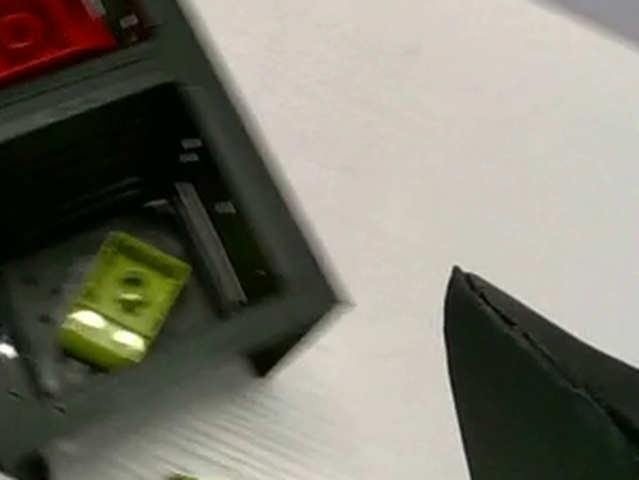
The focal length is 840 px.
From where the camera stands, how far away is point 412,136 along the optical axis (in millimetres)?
424

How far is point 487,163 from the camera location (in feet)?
1.406

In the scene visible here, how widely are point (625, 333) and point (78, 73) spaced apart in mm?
290

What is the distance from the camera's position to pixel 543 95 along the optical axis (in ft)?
1.475

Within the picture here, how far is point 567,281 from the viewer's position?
1.369ft

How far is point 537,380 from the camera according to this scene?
4.18 inches

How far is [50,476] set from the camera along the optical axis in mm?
333

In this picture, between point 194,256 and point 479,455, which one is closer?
point 479,455

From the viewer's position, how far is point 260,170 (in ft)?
0.837

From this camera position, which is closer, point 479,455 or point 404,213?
point 479,455

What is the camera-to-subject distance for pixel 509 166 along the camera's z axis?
16.97 inches

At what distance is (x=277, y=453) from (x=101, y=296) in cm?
10.2

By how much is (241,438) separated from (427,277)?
115 millimetres

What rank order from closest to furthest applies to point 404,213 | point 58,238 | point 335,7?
point 58,238 < point 404,213 < point 335,7

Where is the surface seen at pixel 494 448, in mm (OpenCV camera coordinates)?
(25, 30, 125)

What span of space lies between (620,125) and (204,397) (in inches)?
10.34

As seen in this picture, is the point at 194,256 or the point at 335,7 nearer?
the point at 194,256

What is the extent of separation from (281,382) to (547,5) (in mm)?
260

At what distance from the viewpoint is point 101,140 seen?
27.2cm

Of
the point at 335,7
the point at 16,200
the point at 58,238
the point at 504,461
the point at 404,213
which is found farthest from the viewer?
the point at 335,7

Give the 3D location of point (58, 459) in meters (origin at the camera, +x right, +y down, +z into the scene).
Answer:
(-0.106, 0.089, 0.337)

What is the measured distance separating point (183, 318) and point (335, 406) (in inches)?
3.09

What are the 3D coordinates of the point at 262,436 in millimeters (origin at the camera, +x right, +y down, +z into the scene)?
(-25, 83, 360)
